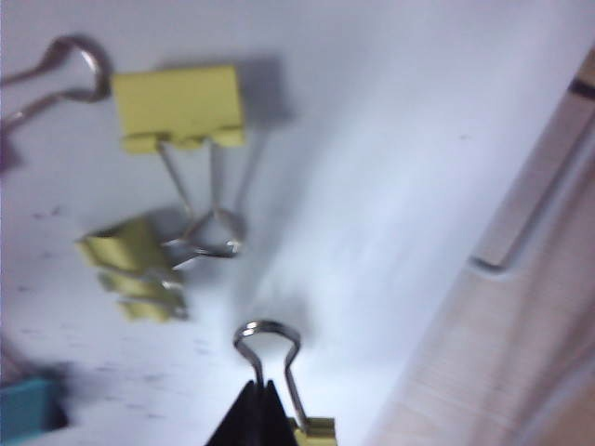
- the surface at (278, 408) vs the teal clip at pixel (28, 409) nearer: The surface at (278, 408).
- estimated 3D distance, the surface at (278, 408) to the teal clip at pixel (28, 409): 8 centimetres.
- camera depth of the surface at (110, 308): 12 centimetres.
